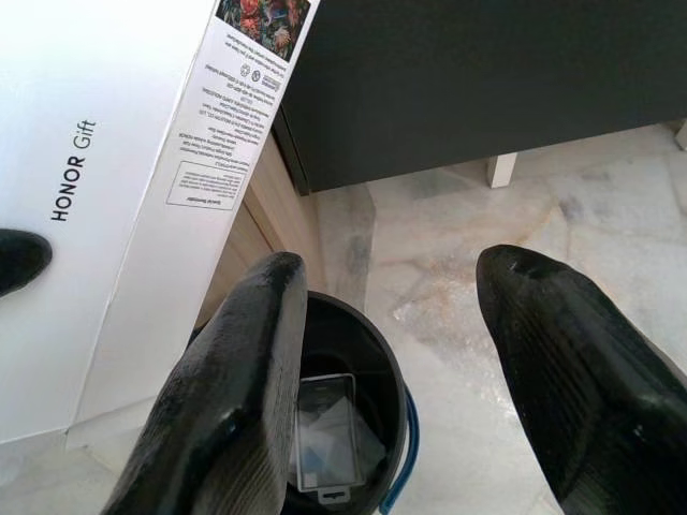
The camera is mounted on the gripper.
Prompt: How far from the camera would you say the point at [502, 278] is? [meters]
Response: It's 0.085 meters away.

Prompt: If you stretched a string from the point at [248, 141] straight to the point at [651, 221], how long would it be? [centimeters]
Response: About 87.8 centimeters.

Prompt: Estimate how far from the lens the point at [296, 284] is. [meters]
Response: The depth is 0.085 meters.

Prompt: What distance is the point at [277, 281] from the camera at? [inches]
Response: About 3.0 inches.

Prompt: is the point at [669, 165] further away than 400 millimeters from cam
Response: yes

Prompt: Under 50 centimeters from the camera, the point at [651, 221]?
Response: no

